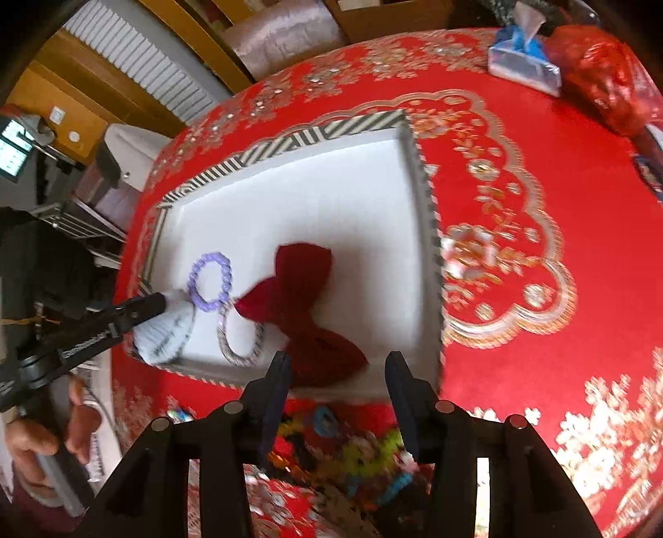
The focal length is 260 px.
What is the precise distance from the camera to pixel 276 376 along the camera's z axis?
9.4 centimetres

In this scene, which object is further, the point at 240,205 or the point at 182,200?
the point at 182,200

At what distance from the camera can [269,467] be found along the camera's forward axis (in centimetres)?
17.1

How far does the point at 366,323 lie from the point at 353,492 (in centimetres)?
13.0

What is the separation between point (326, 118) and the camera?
0.838 ft

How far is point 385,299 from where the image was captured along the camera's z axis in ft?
0.58

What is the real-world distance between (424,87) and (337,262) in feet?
0.81

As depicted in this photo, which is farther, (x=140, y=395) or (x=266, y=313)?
(x=140, y=395)

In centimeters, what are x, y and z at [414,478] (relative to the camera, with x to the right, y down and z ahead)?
(5.6, 13.0, 13.7)

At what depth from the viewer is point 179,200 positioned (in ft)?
0.97

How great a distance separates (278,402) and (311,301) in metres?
0.10

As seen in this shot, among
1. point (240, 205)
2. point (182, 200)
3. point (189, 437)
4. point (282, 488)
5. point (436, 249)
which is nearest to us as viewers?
point (189, 437)

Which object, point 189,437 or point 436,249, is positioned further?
point 436,249

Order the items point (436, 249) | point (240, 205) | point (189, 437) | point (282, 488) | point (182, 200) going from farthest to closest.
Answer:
point (182, 200), point (240, 205), point (282, 488), point (436, 249), point (189, 437)

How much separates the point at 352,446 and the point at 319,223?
0.18m

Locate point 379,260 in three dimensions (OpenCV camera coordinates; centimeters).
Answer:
(3.3, -2.3, 18.6)

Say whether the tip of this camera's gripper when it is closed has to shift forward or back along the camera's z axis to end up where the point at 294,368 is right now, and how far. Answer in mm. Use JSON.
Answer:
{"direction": "forward", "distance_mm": 39}

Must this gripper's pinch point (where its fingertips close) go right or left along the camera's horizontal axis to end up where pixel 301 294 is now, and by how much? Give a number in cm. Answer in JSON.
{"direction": "left", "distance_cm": 2.5}

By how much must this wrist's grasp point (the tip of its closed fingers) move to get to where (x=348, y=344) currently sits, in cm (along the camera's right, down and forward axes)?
(0.9, -0.2, 4.0)

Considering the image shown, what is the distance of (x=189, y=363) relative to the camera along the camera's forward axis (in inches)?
9.06

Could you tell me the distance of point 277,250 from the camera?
0.19 meters

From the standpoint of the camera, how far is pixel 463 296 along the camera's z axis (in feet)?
0.53

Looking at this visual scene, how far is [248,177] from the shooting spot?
0.859 feet

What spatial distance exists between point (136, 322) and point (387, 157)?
25.1 cm

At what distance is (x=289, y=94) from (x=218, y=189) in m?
0.19

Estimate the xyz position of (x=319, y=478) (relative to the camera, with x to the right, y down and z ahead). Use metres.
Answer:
(-0.011, 0.142, 0.157)

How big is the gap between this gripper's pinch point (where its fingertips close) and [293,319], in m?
0.06
